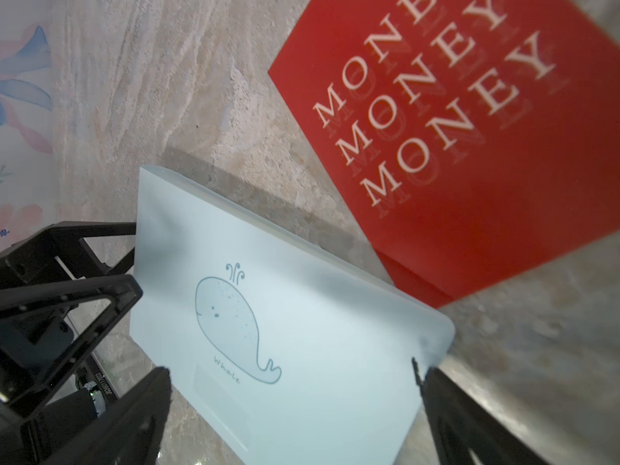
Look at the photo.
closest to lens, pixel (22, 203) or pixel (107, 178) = pixel (107, 178)
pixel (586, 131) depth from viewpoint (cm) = 8
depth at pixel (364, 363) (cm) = 12
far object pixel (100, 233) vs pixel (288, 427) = pixel (100, 233)
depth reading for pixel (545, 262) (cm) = 9
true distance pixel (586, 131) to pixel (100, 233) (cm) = 30
